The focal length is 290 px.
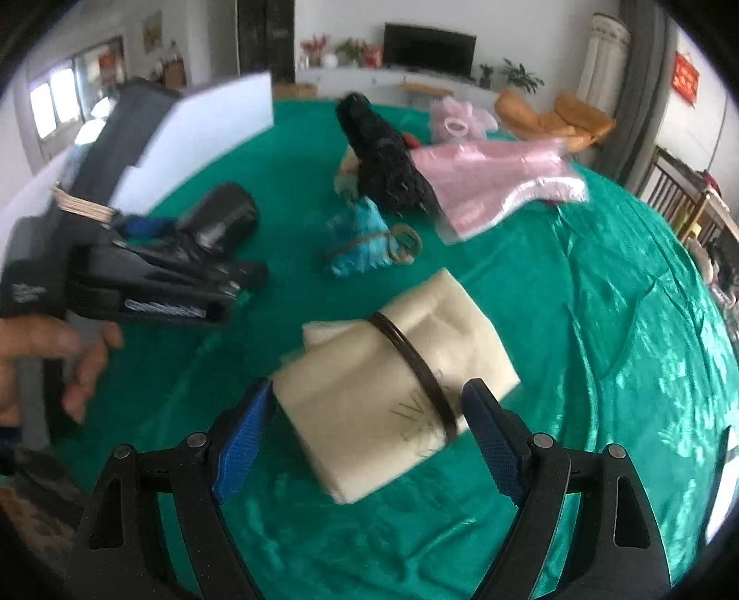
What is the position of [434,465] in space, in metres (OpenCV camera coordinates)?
(0.033, 0.076, 0.119)

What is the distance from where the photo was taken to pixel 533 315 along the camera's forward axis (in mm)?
180

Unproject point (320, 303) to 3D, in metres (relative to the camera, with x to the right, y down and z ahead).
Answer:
(-0.029, -0.002, 0.176)

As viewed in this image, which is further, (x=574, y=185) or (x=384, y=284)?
(x=574, y=185)

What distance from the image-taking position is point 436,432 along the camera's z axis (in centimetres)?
10.0

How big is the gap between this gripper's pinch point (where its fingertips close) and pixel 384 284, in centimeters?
8.1

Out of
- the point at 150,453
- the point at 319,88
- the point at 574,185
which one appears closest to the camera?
the point at 150,453

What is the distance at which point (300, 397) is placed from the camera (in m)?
0.102

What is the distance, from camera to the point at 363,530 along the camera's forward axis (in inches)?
3.90

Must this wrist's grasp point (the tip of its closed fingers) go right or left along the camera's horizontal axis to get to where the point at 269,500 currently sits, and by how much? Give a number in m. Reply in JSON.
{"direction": "left", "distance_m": 0.045}

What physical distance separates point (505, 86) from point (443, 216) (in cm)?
290.7

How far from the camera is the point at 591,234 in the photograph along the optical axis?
0.261 metres

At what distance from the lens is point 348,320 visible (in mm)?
170

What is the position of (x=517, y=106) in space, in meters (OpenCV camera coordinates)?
(1.051, -1.397, 1.408)

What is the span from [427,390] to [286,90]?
3.099 metres

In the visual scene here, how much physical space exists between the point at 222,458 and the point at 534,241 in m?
0.284

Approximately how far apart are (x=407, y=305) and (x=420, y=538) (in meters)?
0.109

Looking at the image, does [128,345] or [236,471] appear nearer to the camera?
[236,471]

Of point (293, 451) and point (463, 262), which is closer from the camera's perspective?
point (293, 451)

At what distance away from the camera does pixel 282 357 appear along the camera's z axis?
15.2 cm

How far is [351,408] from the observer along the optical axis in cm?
10.0

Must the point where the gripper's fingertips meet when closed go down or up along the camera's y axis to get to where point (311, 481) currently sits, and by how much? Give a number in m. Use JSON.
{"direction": "down", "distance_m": 0.044}

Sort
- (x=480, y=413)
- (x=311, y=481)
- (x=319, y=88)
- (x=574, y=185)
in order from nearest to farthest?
(x=480, y=413), (x=311, y=481), (x=574, y=185), (x=319, y=88)

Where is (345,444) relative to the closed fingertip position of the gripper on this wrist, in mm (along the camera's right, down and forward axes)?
(-9, 13, -35)

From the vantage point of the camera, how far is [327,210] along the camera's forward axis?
24.1cm

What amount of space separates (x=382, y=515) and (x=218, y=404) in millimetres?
100

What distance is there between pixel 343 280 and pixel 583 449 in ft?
0.628
